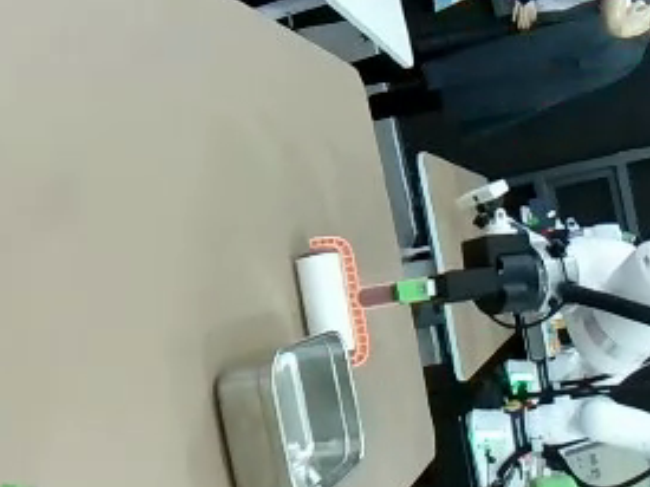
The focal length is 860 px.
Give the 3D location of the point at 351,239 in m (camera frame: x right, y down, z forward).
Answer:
(0.032, -0.005, 1.063)

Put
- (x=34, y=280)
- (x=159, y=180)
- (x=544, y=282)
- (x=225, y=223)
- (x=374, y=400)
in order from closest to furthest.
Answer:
(x=34, y=280)
(x=159, y=180)
(x=225, y=223)
(x=544, y=282)
(x=374, y=400)

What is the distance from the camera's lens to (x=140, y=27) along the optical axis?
0.66 metres

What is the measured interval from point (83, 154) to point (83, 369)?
144 millimetres

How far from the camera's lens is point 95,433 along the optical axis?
0.50m

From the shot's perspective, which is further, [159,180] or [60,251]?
[159,180]

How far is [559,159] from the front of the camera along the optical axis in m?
4.15

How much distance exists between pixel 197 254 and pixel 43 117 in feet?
0.65

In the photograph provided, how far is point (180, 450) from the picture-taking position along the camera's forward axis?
1.927 feet

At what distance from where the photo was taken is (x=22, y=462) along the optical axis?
0.43 meters

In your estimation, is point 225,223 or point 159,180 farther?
point 225,223

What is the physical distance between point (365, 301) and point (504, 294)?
0.510 ft

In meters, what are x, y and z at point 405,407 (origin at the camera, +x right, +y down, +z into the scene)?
(0.109, 0.220, 1.135)

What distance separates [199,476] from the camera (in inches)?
23.75

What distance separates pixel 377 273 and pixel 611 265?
32.6 centimetres

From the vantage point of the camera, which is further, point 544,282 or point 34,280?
point 544,282

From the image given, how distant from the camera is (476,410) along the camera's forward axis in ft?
7.25

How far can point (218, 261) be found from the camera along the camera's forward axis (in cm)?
70.2

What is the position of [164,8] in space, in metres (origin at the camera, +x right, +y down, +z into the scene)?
(-0.135, -0.201, 0.704)

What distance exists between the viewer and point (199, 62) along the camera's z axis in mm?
747

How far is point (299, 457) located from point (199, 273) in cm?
21.1

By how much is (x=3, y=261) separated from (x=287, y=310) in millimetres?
399

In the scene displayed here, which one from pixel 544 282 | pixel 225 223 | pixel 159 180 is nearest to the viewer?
pixel 159 180
